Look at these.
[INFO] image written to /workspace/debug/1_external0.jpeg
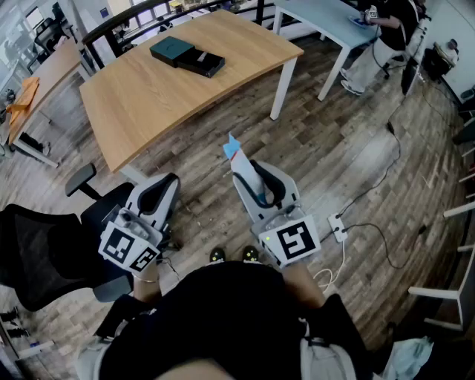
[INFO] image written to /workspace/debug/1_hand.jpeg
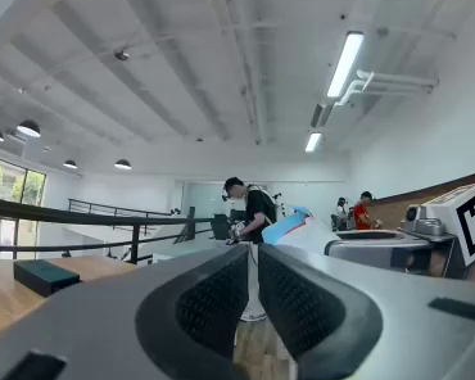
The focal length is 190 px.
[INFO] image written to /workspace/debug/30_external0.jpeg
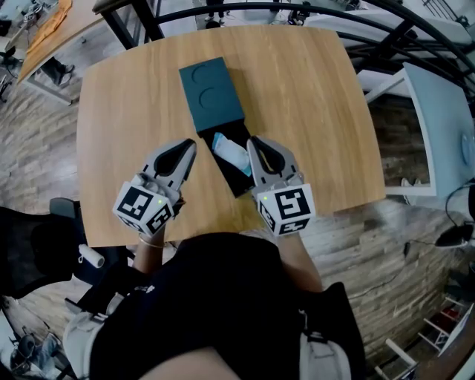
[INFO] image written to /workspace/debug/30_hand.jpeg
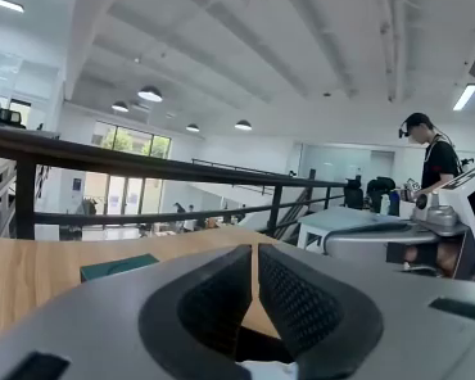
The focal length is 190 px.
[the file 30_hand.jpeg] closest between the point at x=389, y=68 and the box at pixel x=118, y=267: The box at pixel x=118, y=267.
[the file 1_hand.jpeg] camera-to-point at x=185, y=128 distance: 6.23 metres.
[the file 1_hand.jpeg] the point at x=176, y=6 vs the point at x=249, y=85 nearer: The point at x=176, y=6.
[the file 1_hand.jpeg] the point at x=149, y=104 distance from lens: 4.42 metres.
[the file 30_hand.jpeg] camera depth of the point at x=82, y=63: 3.88 metres.
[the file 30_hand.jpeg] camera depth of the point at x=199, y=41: 3.59 metres.
